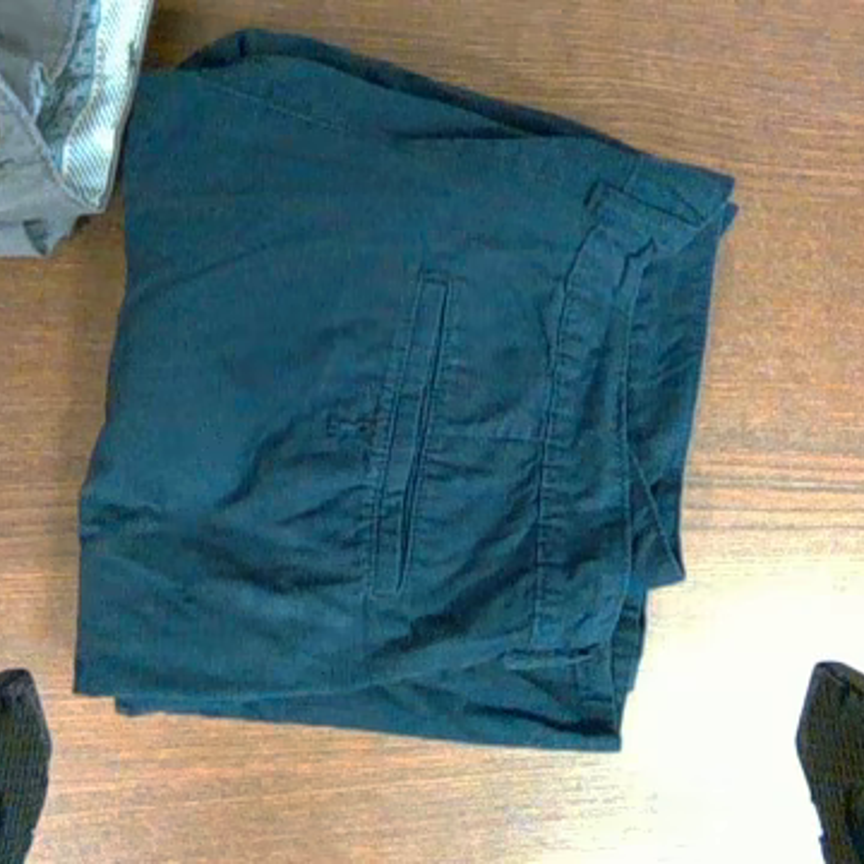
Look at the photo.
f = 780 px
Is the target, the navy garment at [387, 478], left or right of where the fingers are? Left, that's it.
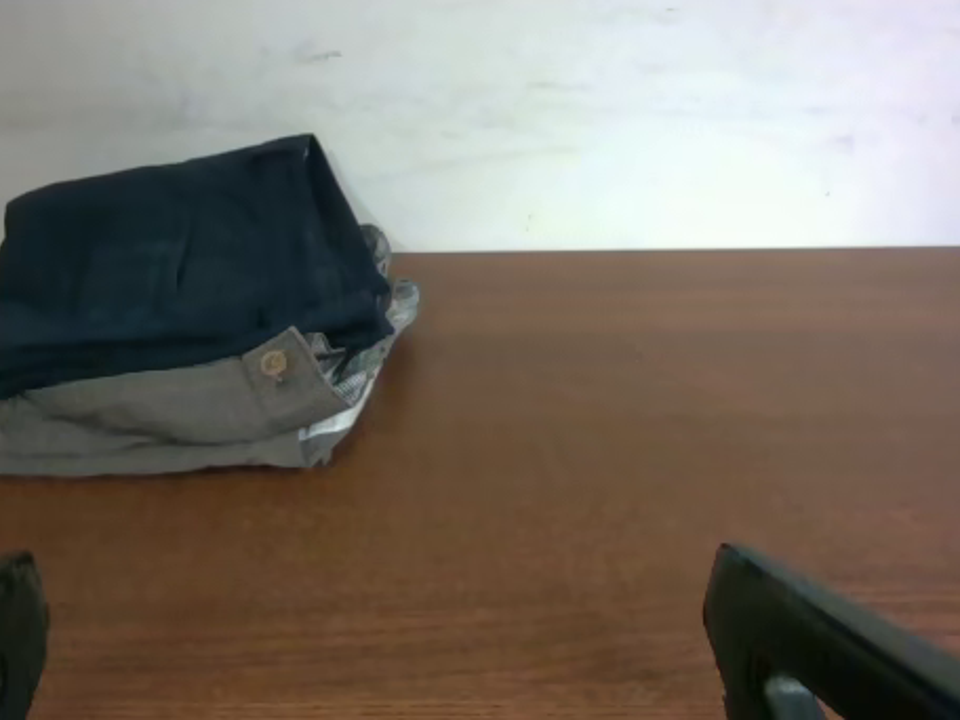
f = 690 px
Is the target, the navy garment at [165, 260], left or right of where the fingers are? Left, that's it.
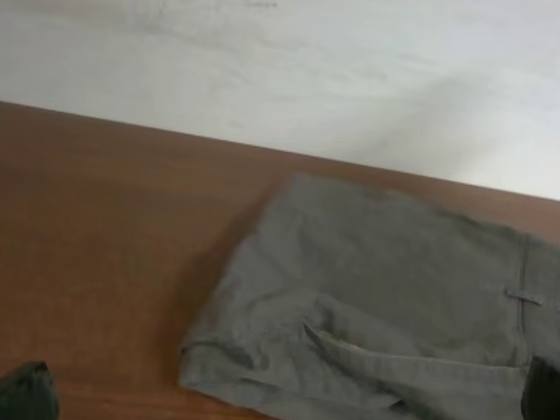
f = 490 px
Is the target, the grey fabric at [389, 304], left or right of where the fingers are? Right, that's it.
